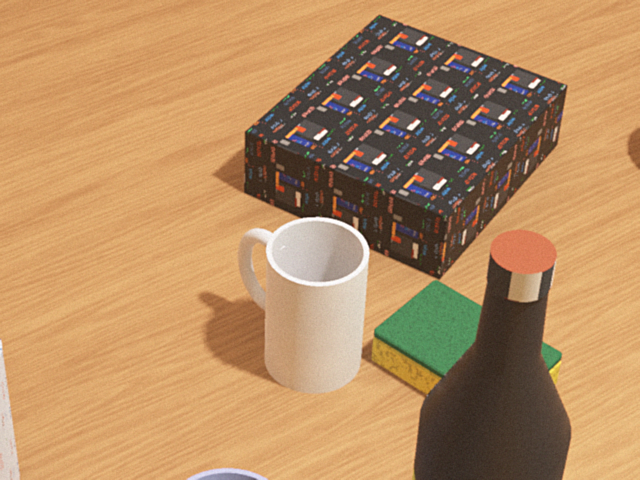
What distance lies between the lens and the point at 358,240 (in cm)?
101.0

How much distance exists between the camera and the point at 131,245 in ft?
3.751

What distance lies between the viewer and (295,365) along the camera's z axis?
1.024 meters

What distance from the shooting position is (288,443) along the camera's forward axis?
1.004 m

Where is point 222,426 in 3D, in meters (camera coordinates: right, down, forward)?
(-0.064, 0.122, 1.013)

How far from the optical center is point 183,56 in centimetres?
132.8

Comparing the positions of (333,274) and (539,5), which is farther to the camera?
(539,5)

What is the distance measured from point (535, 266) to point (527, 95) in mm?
527

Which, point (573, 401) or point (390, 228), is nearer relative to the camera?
point (573, 401)

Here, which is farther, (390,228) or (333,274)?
(390,228)

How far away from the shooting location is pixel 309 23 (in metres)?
1.373

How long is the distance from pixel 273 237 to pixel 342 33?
1.320ft

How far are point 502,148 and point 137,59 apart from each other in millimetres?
349

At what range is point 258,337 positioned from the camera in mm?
1076

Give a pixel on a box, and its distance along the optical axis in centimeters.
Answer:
(405, 142), 114.9 centimeters

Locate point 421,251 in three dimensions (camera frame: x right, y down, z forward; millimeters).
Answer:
(73, 8, 1120)

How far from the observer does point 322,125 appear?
116.1 centimetres

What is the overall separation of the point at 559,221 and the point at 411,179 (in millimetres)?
136
